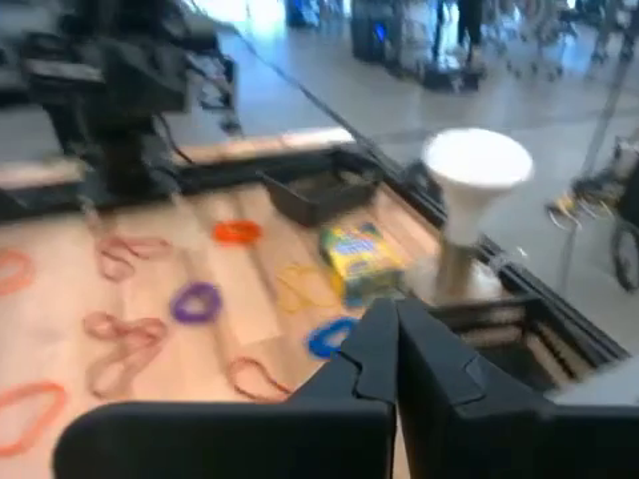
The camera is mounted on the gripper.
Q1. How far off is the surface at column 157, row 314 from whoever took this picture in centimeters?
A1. About 44.3 cm from the camera.

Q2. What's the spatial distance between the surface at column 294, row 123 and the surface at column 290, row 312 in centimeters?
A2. Somewhere around 300.3 cm.

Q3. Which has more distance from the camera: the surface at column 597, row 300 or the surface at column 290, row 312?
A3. The surface at column 597, row 300 is farther.

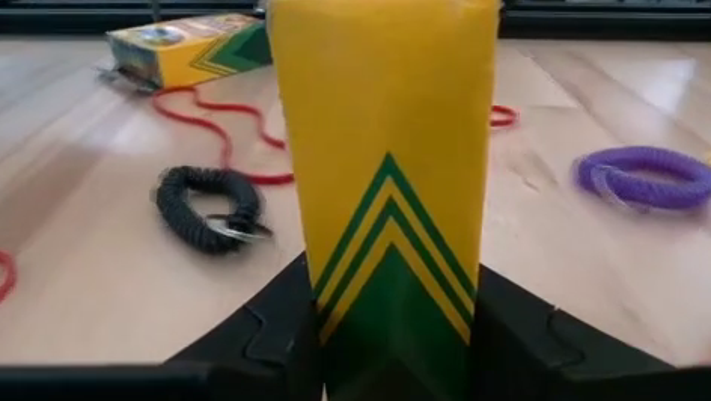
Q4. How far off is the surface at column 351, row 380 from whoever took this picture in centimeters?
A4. About 8.2 cm from the camera.

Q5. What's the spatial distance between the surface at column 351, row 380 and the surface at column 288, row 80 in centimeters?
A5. Somewhere around 5.0 cm.

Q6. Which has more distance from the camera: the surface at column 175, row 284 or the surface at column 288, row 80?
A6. The surface at column 175, row 284 is farther.

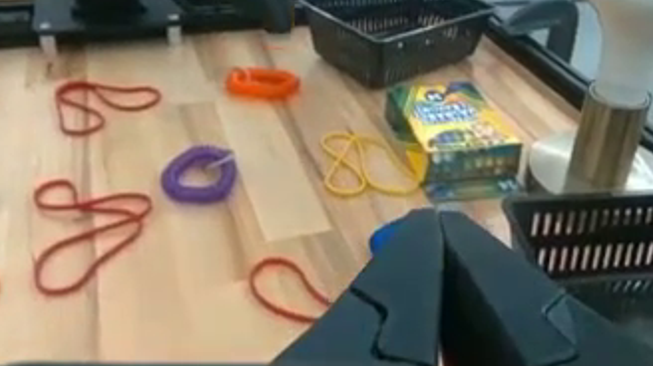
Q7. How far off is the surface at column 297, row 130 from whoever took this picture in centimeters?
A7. About 49.3 cm from the camera.

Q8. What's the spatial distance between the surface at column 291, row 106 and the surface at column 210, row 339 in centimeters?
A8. Somewhere around 23.5 cm.

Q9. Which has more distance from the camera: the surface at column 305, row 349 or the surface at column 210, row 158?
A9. The surface at column 210, row 158 is farther.

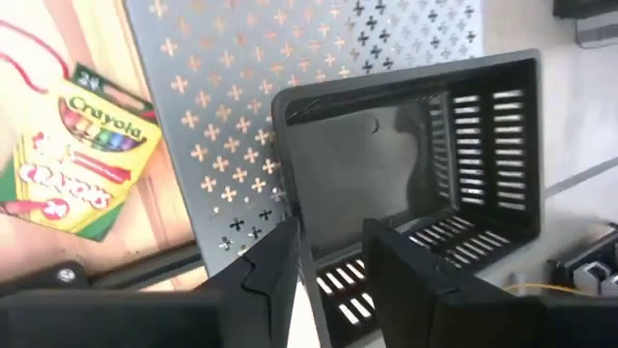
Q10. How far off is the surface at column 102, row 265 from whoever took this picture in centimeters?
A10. About 25.5 cm from the camera.

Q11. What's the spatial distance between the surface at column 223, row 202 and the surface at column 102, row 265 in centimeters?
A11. Somewhere around 17.3 cm.

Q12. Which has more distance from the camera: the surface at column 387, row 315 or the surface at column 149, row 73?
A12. The surface at column 149, row 73 is farther.

